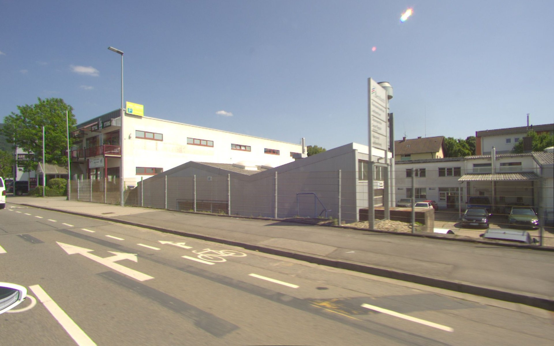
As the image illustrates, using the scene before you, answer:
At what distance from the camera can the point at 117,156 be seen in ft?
99.8

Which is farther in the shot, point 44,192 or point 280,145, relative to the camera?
point 280,145

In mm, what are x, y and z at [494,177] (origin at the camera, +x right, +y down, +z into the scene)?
(21587, -113, 28086)

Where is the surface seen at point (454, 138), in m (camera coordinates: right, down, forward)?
(44.52, -9.71, 71.27)

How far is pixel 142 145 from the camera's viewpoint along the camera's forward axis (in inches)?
1270

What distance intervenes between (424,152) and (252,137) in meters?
38.4

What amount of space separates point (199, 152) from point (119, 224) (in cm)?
2855

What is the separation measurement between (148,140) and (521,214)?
111 ft

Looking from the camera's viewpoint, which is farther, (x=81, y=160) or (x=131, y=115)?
(x=81, y=160)

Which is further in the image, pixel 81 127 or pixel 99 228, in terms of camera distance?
pixel 81 127

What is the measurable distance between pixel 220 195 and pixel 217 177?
48.3 inches

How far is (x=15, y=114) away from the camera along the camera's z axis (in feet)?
102

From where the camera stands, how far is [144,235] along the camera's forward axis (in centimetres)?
869

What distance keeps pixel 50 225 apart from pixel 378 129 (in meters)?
12.1

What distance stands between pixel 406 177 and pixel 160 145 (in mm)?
32751

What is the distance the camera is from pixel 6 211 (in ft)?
50.0

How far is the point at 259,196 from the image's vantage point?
17.4 metres

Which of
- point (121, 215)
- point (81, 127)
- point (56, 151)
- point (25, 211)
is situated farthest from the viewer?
point (81, 127)

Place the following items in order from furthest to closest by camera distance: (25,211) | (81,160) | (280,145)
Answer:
(280,145) > (81,160) > (25,211)

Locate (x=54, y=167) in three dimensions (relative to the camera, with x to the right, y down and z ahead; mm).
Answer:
(-24869, -1179, 31598)

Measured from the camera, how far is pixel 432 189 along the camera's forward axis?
37.5 metres

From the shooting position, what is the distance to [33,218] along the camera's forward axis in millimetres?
12364

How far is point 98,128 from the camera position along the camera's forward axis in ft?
105
